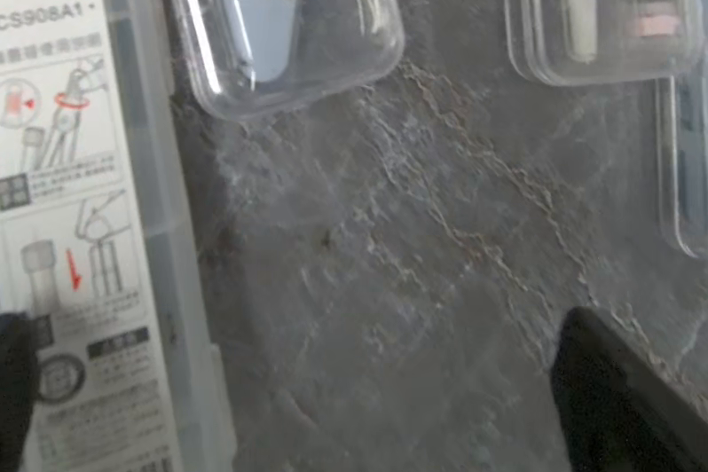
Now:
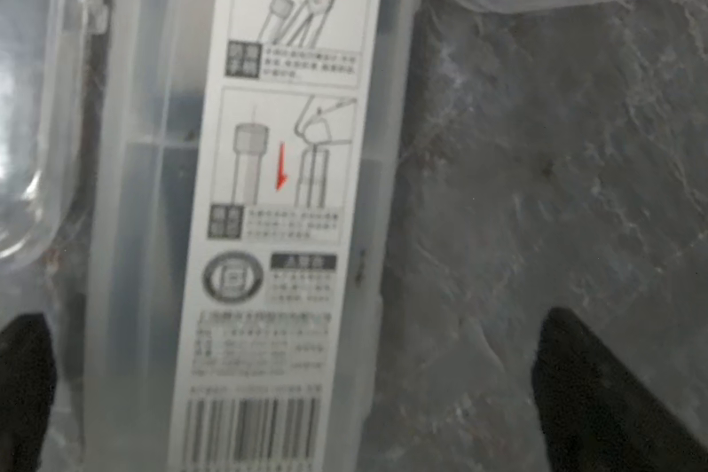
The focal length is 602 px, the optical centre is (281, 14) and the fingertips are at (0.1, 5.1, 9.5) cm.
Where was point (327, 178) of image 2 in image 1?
[118, 265]
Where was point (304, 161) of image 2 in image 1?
[93, 257]
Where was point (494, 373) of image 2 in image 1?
[310, 435]
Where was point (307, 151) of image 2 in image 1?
[93, 248]
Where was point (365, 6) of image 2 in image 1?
[109, 110]
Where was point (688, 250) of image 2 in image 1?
[460, 282]
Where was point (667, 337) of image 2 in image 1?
[456, 363]
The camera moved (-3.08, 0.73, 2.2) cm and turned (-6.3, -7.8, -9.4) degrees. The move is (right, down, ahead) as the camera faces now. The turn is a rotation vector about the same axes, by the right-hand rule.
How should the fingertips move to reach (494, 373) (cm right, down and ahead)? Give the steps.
Same point in image 1: (310, 435)
Lens distortion: small
With the camera's turn undone = (310, 435) rotated by (6.3, 7.8, 9.4) degrees = (328, 352)
Disparity in x = 328 − 494 = -166 px
Pixels from centre = 328 − 281 = 47 px
Depth = (focal length × move right − pixels from centre × move ahead) / disparity = (602 × (-3.08) − 47 × 2.2) / (-166) = (-1854.16 − 103.4) / (-166) = -1957.56 / (-166) = 11.8 cm
Right of the camera ≈ 4.1 cm
Down from the camera ≈ 6.6 cm
From the fingertips = (right, down, depth) − fingertips = (4.1, 6.6, 11.8) − (0.1, 5.1, 9.5) = (4.0, 1.5, 2.3) cm
Between the fingers? no
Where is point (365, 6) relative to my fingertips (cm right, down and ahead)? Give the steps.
Same point in image 1: (109, 110)
Lens distortion: small
With the camera's turn undone = (109, 110) rotated by (6.3, 7.8, 9.4) degrees = (188, 20)
Disparity in x = 188 − 365 = -177 px
Pixels from centre = 188 − 281 = -93 px
Depth = (focal length × move right − pixels from centre × move ahead) / disparity = (602 × (-3.08) − (-93) × 2.2) / (-177) = (-1854.16 − (-204.6)) / (-177) = -1649.56 / (-177) = 9.3 cm
Right of the camera = (x − centre x) × depth / focal length = (365 − 281) × 9.3 / 602 = 1.3 cm
Down from the camera = (y − centre y) × depth / focal length = (6 − 14) × 9.3 / 602 = -0.1 cm
From the fingertips = (right, down, depth) − fingertips = (1.3, -0.1, 9.3) − (0.1, 5.1, 9.5) = (1.2, -5.2, -0.2) cm
Between the fingers? no
